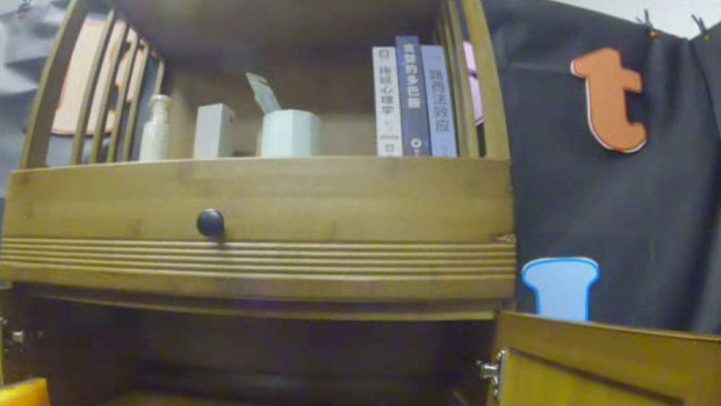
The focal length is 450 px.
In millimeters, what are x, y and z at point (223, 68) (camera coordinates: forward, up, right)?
(775, 300, -256)

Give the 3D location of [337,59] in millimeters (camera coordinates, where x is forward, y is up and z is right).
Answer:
(765, 303, -37)

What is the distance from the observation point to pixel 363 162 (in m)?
0.380

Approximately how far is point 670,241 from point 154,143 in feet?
3.126

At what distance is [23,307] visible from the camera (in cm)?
36.5

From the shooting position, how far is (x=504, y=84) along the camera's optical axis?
0.855 meters

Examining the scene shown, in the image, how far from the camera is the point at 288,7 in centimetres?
65.7

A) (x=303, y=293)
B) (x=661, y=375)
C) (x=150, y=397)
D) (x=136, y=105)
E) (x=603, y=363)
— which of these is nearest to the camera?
(x=661, y=375)

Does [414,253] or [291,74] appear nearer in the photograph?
[414,253]

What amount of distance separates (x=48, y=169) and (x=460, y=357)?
548 mm

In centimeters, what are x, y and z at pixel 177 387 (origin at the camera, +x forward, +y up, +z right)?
(60.4, -34.0, -29.5)

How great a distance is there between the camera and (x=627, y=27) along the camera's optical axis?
870mm

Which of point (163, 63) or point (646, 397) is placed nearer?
point (646, 397)

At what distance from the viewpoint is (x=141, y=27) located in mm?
680

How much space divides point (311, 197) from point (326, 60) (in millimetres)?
495

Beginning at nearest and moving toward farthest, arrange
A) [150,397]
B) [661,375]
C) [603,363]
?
[661,375] < [603,363] < [150,397]

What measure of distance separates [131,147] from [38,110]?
0.254 meters

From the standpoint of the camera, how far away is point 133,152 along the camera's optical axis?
69.1 centimetres

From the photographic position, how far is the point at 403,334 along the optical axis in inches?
25.29

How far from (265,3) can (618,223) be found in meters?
0.776

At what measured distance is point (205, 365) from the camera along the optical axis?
62.2cm

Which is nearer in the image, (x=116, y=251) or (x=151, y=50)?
(x=116, y=251)

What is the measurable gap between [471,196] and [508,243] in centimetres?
5.6
